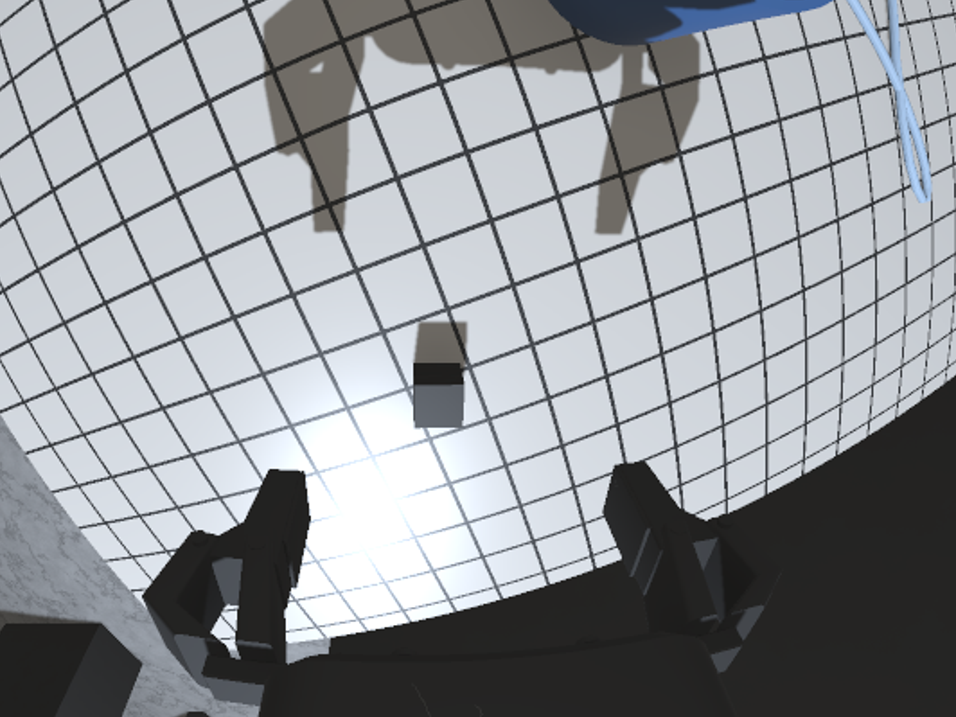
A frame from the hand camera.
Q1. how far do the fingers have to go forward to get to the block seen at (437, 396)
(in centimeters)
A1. 6 cm

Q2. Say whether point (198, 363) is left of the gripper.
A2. yes

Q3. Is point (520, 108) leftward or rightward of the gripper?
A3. right

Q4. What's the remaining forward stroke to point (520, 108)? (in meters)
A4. 0.08 m

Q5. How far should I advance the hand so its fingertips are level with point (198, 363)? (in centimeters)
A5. 7 cm

